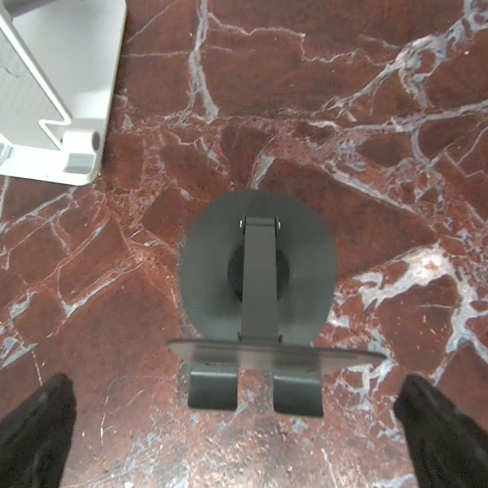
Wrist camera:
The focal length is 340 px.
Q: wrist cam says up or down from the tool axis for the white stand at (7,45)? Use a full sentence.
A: Shift up, then it points at the white stand at (7,45).
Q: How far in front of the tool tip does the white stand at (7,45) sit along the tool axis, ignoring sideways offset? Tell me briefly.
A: 6.6 cm forward.
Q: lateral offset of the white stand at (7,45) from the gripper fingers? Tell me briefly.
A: Close to 7.6 cm left.
